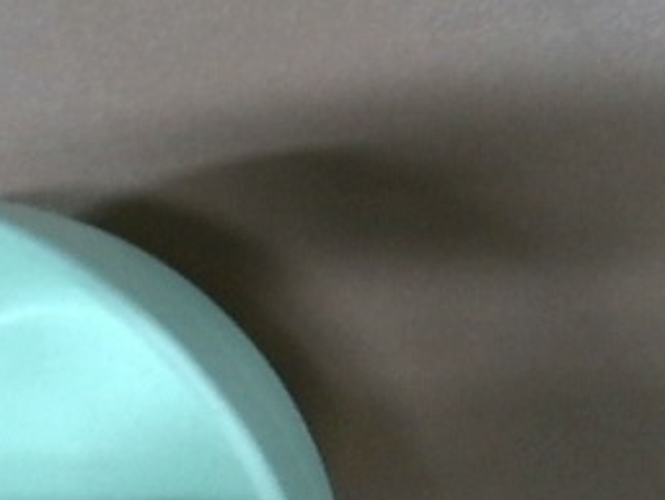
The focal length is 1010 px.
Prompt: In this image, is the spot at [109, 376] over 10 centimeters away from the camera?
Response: Yep.

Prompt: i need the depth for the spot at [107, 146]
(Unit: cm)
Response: 18.8 centimeters, roughly.

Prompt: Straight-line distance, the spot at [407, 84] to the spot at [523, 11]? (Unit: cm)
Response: About 2.2 centimeters apart.

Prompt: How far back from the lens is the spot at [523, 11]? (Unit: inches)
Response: 6.3 inches.

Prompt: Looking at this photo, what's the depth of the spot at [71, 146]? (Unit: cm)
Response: Roughly 19.0 centimeters from the viewpoint.

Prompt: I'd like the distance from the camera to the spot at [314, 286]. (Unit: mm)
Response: I'd estimate 182 millimeters.

